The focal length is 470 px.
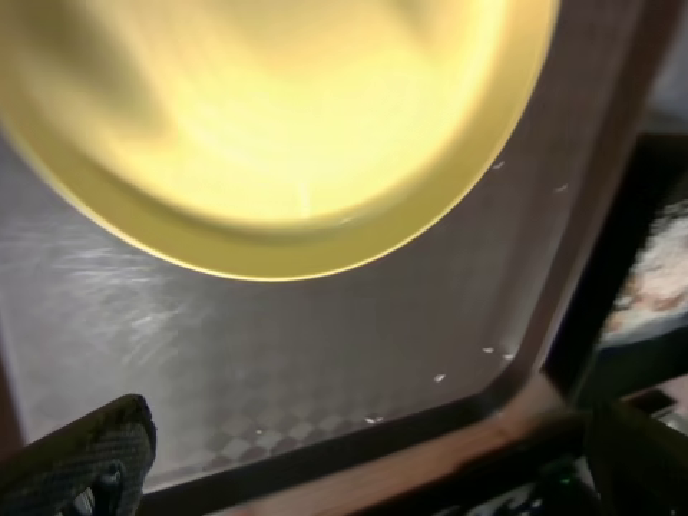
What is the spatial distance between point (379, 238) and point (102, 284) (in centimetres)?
10.4

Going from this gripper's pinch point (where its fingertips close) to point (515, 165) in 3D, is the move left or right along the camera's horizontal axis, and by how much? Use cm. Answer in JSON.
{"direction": "right", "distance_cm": 8.3}

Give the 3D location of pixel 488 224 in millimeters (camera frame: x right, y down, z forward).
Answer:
(76, -18, 242)

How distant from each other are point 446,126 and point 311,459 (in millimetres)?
195

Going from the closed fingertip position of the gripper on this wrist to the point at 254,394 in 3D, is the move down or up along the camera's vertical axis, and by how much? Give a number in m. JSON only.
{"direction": "down", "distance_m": 0.032}

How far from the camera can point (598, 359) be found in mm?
358

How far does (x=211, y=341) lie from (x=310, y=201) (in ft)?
0.242

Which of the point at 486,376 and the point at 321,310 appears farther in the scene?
the point at 486,376

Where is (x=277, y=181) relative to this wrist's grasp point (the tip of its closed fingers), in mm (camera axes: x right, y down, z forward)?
(-29, -63, 84)

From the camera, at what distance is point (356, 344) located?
0.241 m

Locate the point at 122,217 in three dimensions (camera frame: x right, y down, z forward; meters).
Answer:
(-0.071, -0.013, 0.152)

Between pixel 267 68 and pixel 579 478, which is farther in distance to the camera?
pixel 579 478

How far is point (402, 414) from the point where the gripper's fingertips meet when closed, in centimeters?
20.6

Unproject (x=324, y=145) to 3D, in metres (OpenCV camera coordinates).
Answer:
(-0.007, -0.043, 0.180)

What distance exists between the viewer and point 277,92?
16.4cm

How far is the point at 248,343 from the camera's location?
0.210m

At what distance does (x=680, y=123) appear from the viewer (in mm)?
271

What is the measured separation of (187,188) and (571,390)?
28.3 centimetres

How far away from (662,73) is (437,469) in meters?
0.294

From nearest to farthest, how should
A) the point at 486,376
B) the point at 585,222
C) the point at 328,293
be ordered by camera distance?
the point at 328,293, the point at 585,222, the point at 486,376

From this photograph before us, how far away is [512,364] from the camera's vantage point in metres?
0.315

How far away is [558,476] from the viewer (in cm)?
37.5

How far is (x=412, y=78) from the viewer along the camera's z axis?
0.180 meters

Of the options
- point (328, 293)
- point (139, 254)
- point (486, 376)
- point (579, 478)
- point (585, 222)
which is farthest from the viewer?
point (579, 478)

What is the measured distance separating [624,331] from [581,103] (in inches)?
8.79

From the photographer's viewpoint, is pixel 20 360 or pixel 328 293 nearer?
pixel 20 360

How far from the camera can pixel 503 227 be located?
24.8cm
